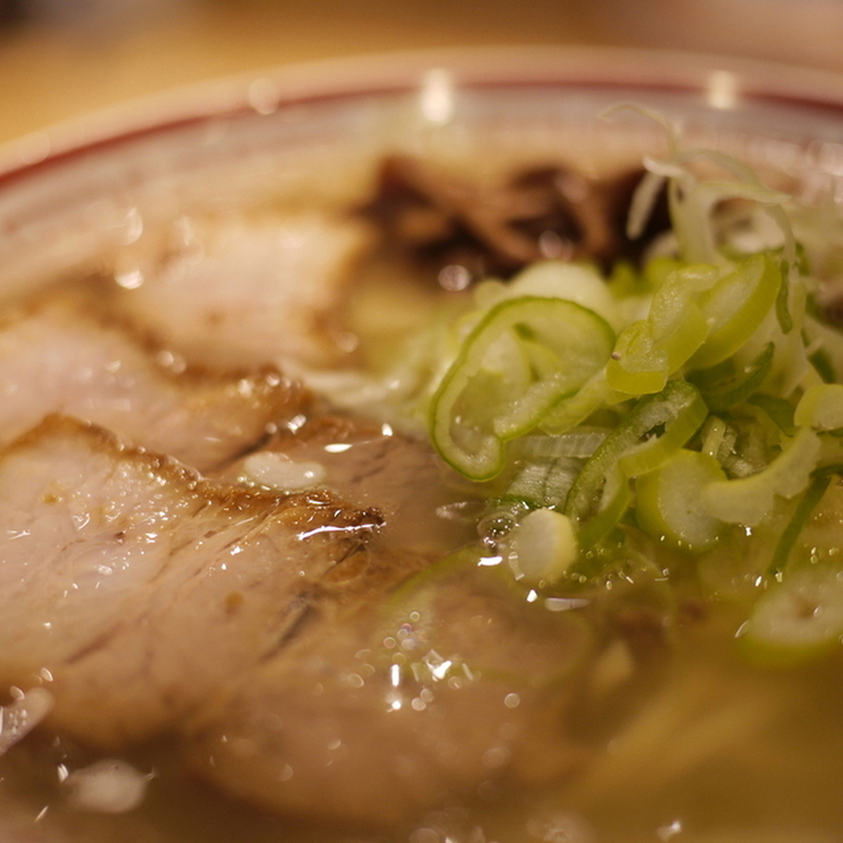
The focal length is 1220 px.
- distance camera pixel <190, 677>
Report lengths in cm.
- Close to 15.6 centimetres.
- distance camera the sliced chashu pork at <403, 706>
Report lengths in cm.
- Close to 15.5 centimetres.
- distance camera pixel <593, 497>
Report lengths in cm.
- Close to 16.6 centimetres.
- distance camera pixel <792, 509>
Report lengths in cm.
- Close to 16.4 centimetres.
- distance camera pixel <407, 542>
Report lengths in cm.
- Close to 17.1 centimetres.
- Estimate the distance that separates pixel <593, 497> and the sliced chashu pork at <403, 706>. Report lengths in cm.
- approx 3.8 centimetres
